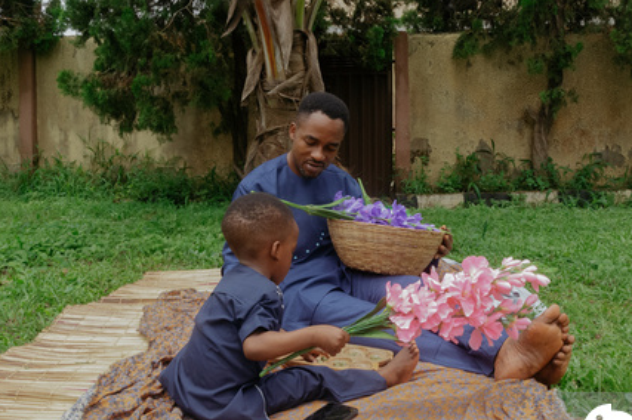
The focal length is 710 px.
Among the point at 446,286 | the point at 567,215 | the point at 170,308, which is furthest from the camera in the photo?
the point at 567,215

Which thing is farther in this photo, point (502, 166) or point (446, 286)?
point (502, 166)

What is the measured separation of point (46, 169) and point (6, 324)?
5395 mm

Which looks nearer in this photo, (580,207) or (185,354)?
(185,354)

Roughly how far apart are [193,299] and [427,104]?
5.51 meters

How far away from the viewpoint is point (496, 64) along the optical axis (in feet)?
28.5

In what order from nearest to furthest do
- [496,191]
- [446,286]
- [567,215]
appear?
[446,286] < [567,215] < [496,191]

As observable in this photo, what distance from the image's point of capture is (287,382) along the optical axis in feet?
8.26

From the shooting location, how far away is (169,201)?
814cm

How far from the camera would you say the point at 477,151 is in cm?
873

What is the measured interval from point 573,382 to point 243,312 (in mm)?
1447

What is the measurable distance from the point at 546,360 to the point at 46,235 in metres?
4.64

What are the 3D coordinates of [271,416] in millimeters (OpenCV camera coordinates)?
(-156, 724, 2468)

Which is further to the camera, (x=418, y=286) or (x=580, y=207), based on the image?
(x=580, y=207)

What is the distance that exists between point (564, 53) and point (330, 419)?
7.06 metres

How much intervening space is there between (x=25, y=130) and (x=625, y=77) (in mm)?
7422

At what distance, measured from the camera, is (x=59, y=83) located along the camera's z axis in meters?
8.05

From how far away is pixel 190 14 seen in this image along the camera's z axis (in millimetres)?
7804

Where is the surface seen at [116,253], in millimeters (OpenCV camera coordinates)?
(-1583, 347, 5603)

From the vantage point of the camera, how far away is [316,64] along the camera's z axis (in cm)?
591

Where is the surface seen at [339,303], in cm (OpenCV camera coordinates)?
(10, 40, 303)

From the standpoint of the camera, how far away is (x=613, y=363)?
9.69ft

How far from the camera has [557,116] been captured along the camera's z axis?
8.71m
